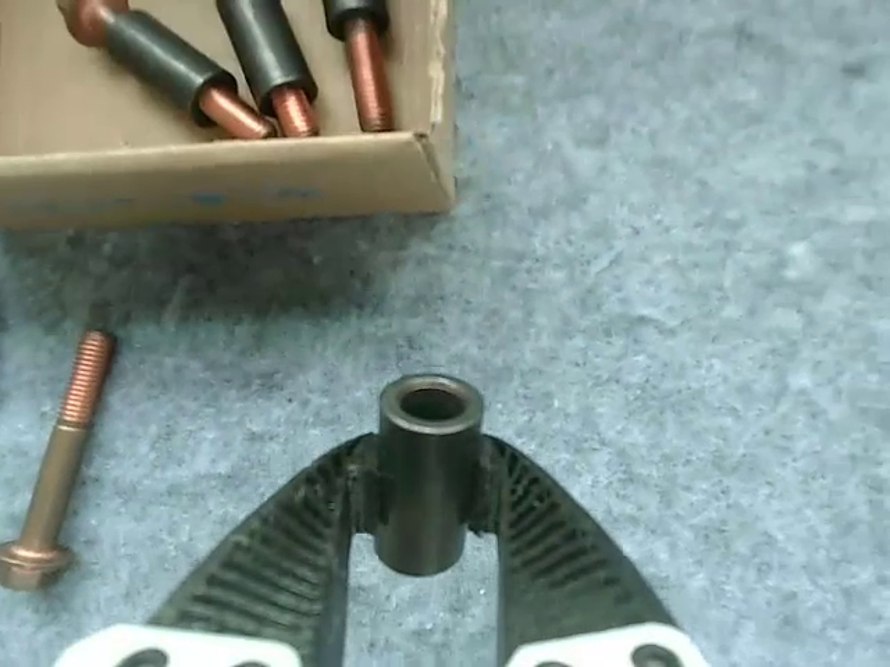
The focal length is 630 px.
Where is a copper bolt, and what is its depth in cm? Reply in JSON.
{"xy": [35, 559], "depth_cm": 17.7}
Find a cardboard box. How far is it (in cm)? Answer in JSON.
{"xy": [98, 153], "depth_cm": 13.7}
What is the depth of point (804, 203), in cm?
16.7
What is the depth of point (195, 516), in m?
0.18
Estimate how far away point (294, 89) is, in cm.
17.5
